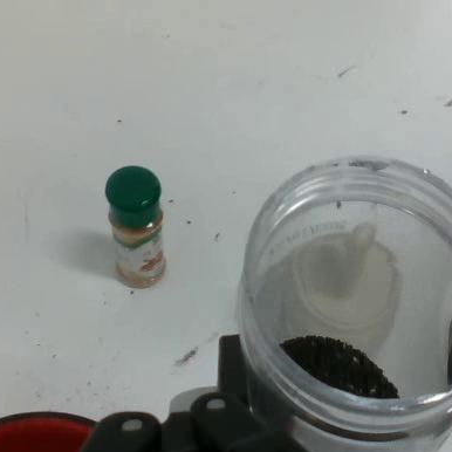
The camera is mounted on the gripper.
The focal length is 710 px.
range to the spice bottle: 46.0 cm
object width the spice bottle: 3.2 cm
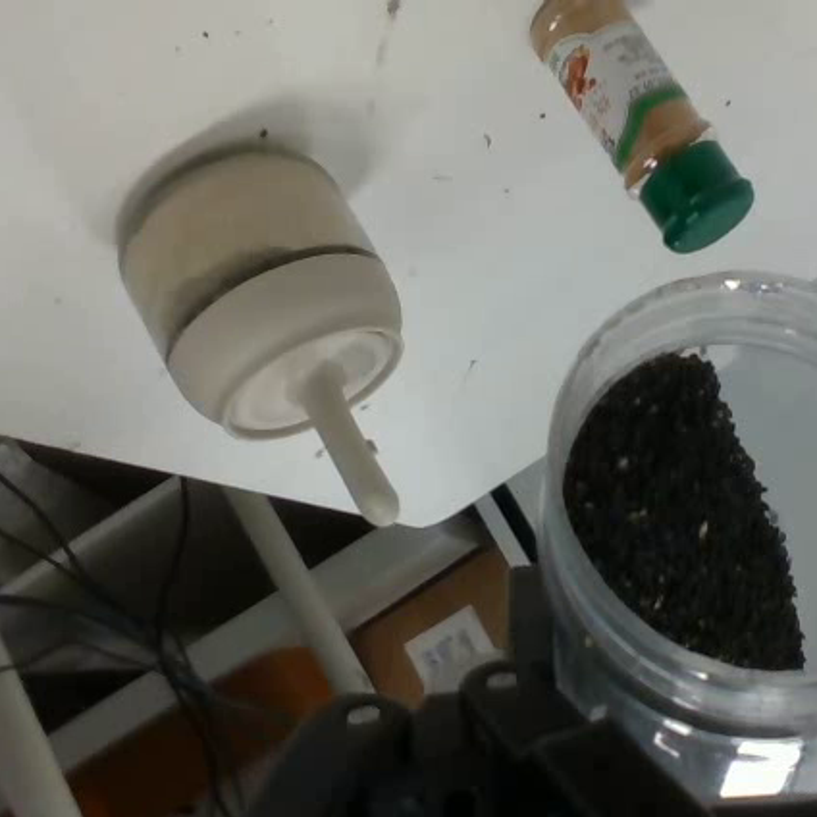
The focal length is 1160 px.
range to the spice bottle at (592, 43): 41.8 cm
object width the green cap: 3.2 cm
